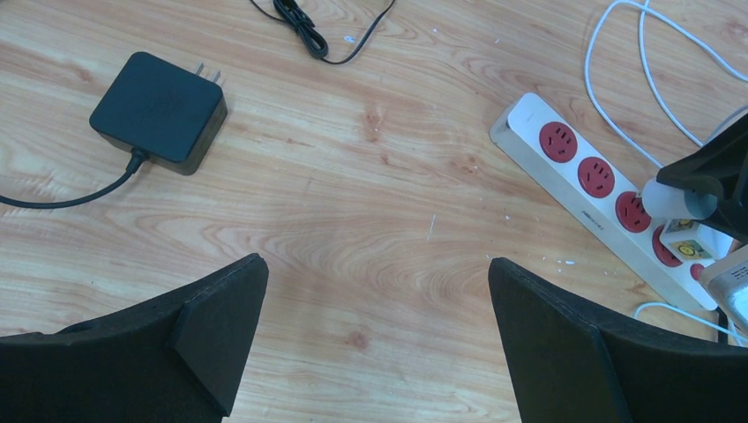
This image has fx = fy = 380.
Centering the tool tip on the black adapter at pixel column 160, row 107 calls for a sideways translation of 5.7 inches to the left.
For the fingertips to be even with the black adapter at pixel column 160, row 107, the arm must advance 5.0 inches.
